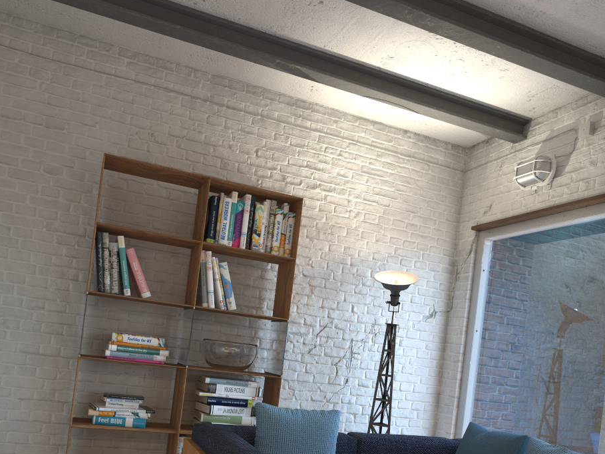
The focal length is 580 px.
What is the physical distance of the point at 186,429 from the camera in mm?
3728

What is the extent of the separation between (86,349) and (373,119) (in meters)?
2.84

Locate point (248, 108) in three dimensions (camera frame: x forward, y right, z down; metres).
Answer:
(4.55, -0.40, -0.85)

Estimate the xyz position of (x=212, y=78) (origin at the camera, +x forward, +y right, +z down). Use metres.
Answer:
(4.49, -0.65, -1.04)

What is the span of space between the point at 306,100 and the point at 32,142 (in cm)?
199

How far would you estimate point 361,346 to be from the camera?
4.60m

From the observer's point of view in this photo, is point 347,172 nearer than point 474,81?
No

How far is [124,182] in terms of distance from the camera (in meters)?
4.13

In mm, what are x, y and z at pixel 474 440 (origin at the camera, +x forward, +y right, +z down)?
(3429, 1077, 1310)

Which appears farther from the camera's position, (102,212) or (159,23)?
(102,212)

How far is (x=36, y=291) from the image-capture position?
150 inches

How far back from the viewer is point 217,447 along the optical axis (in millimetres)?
2671

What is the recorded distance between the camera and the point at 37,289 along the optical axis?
3.81 meters

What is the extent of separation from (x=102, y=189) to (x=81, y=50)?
914mm

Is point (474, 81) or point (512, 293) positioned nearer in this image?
point (474, 81)

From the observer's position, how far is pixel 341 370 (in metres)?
4.50

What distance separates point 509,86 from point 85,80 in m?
2.83

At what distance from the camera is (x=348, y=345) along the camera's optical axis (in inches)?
179

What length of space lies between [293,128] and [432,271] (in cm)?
163

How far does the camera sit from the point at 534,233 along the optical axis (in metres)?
4.35

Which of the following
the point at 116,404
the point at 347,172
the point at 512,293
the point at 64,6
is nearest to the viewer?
the point at 116,404

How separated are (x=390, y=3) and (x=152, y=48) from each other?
1829 millimetres

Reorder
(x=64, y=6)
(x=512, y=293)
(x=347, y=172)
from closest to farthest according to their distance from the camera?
(x=64, y=6) → (x=512, y=293) → (x=347, y=172)
